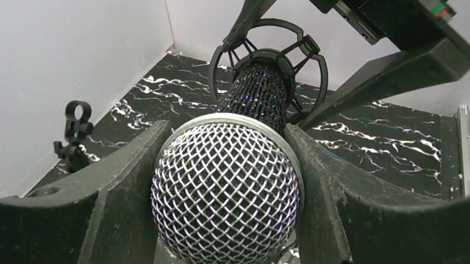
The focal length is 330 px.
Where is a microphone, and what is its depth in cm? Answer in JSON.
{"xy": [226, 189], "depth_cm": 9.6}
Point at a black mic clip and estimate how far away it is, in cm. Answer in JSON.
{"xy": [78, 127], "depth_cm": 43.4}
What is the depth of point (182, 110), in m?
0.774
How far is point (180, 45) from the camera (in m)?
0.982
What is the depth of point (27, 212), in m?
0.046
